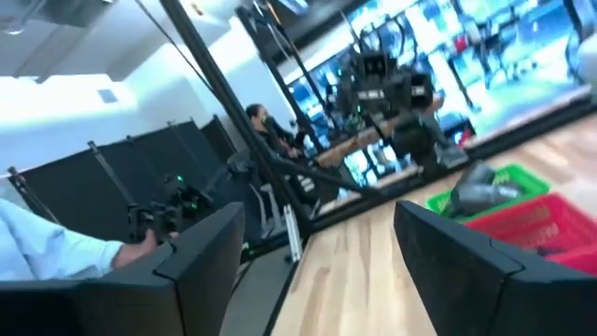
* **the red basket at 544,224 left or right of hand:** right
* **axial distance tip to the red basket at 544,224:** 0.240 meters
